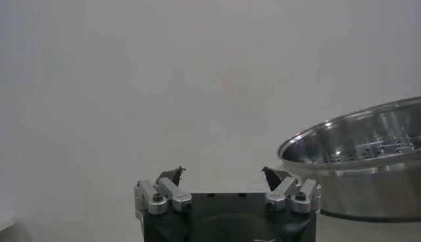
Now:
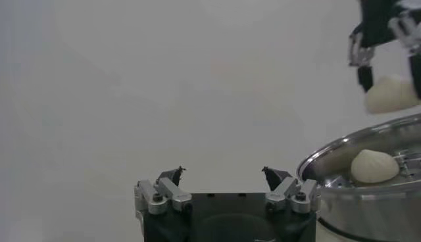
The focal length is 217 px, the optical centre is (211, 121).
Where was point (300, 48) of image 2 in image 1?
[293, 33]
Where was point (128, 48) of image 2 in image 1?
[115, 18]
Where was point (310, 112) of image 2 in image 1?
[297, 98]
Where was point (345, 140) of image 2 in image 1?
[328, 124]
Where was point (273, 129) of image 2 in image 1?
[259, 113]
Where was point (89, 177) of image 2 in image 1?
[68, 150]
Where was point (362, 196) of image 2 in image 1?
[337, 171]
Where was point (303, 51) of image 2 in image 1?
[295, 36]
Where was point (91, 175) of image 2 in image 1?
[71, 148]
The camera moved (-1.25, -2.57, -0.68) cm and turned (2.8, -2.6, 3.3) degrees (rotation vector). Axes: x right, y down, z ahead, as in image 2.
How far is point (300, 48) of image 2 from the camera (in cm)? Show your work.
Match in image 1: (293, 33)
Lens distortion: small
Without the rotation = (293, 33) rotated by (-2.8, 2.6, -3.3) degrees = (298, 39)
Shift in y = 39 - 48 = -9 px, too small to triangulate
Depth by eye ≈ 64.1 cm
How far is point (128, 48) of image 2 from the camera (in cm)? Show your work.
Match in image 1: (115, 18)
Lens distortion: small
Without the rotation = (115, 18) rotated by (-2.8, 2.6, -3.3) degrees = (123, 38)
Shift in y = 38 - 48 = -10 px
Pixels from centre = 38 - 121 = -83 px
Depth = (focal length × move down - pixels from centre × move ahead) / shift = (217 × (-2.57) - (-83) × (-0.68)) / (-10) = (-557.69 - 56.44) / (-10) = -614.13 / (-10) = 61.4 cm
